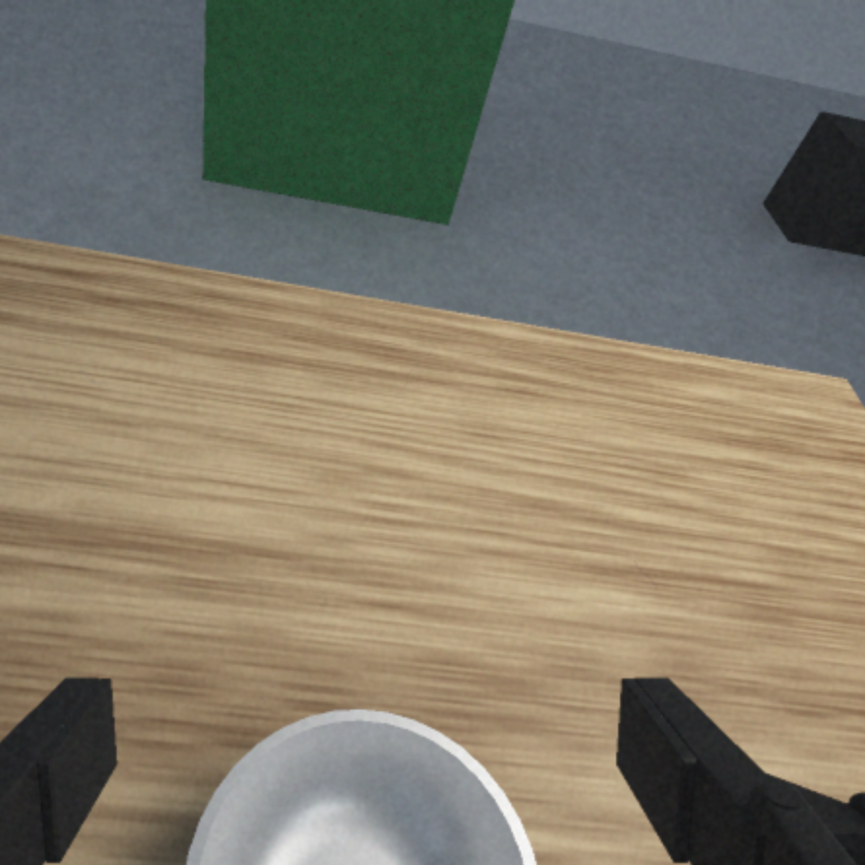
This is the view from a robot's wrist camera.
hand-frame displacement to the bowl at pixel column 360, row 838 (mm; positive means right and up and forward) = [-1, -59, +43]
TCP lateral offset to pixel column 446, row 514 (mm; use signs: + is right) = +31
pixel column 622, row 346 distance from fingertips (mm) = 298
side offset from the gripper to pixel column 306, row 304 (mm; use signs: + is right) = -29
